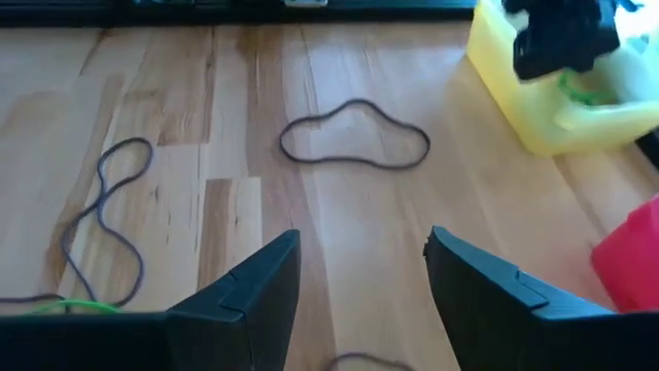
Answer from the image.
In which direction and by how much should the end effector translate sideways to align with the yellow basket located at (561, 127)? No need to be exact.
Answer:
From here, 7in to the right.
Along the approach direction, how far must the gripper still advance to reach the yellow basket? No need to be exact.
Answer:
Estimated 7in.
